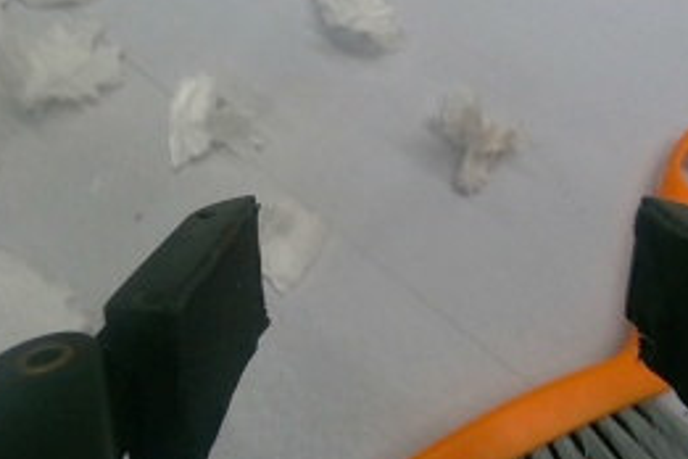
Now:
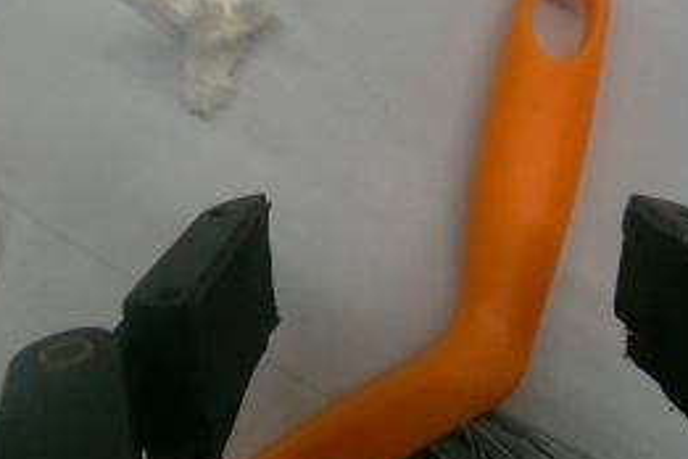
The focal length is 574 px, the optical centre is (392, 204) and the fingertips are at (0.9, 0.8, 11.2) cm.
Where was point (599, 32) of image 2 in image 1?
out of view
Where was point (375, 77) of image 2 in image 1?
[574, 192]
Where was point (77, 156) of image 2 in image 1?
[378, 204]
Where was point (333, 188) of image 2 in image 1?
[543, 252]
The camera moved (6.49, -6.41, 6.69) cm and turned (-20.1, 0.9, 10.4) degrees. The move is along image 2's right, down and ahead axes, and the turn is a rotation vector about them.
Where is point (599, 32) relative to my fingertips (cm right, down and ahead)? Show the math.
In image 1: out of view, so can't triangulate
Depth by eye ≈ 13.5 cm
Right of the camera = (x - centre x) * depth / focal length = (599 - 392) * 13.5 / 574 = 4.9 cm
Down from the camera = (y - centre y) * depth / focal length = (32 - 204) * 13.5 / 574 = -4.0 cm
Offset = (right, down, depth) - fingertips = (4.9, -4.0, 13.5) - (0.9, 0.8, 11.2) = (4.0, -4.8, 2.3) cm
Between the fingers? no
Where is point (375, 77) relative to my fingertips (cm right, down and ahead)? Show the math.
In image 1: (574, 192)
Lens distortion: small
Corrected for the turn = (574, 192) rotated by (20.1, -0.9, -10.4) degrees = (554, -54)
Parallax in x = 554 - 375 = 179 px
Pixels from centre = 554 - 392 = 162 px
Depth = (focal length * move right - pixels from centre * move ahead) / parallax = (574 * 6.49 - 162 * 6.69) / 179 = (3725.26 - 1083.78) / 179 = 2641.48 / 179 = 14.8 cm
Right of the camera = (x - centre x) * depth / focal length = (375 - 392) * 14.8 / 574 = -0.4 cm
Down from the camera = (y - centre y) * depth / focal length = (77 - 204) * 14.8 / 574 = -3.3 cm
Offset = (right, down, depth) - fingertips = (-0.4, -3.3, 14.8) - (0.9, 0.8, 11.2) = (-1.3, -4.1, 3.6) cm
Between the fingers? no
